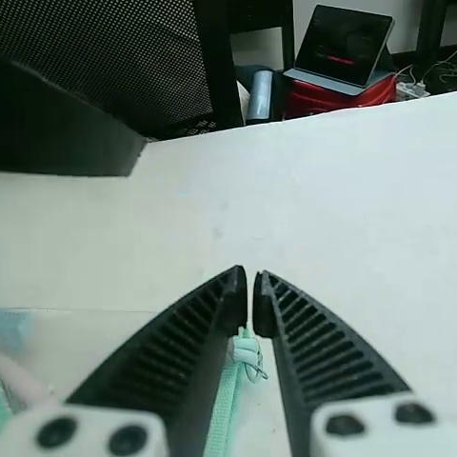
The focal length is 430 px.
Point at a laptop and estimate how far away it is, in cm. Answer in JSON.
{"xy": [343, 57], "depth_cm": 106.0}
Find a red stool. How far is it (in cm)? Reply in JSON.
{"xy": [307, 100], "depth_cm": 110.3}
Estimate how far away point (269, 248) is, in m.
0.320
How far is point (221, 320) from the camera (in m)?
0.117
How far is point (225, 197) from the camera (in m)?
0.371
